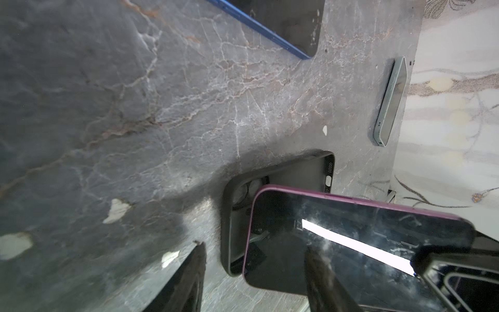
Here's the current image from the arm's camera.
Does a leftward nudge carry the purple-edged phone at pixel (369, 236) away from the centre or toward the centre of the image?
toward the centre
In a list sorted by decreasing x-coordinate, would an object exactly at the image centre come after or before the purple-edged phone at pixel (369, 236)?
after
